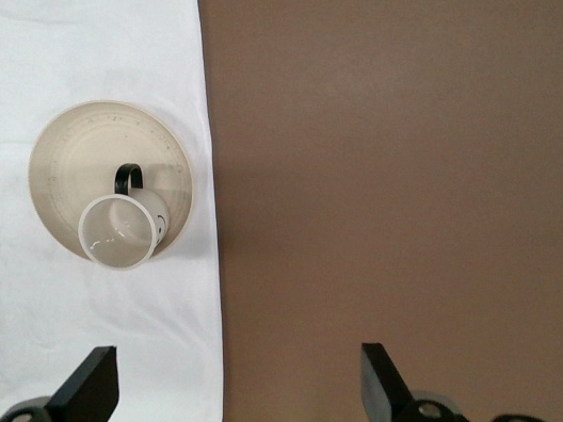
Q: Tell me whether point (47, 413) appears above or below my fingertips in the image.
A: below
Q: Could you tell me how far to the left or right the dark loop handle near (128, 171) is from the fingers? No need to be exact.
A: left 16cm
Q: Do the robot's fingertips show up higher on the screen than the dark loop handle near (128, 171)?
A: no
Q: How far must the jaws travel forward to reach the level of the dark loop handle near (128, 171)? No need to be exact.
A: 36cm
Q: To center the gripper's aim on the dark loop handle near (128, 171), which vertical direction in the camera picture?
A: up
